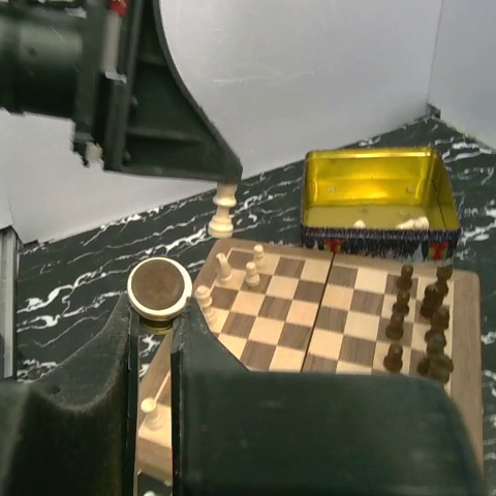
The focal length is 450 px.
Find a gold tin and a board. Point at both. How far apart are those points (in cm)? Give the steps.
Gold tin: at (379, 186), depth ≈ 62.3 cm
Board: at (298, 324), depth ≈ 45.1 cm
Offset across the image ≈ 22.9 cm
Depth offset = 62.3 − 45.1 = 17.2 cm
Straight-line distance = √(offset across the image² + depth offset²) = √(22.9² + 17.2²) = 28.6 cm
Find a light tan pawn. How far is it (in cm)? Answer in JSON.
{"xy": [252, 276], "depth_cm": 49.7}
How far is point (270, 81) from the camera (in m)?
0.684
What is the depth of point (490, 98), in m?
0.647
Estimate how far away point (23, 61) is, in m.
0.224
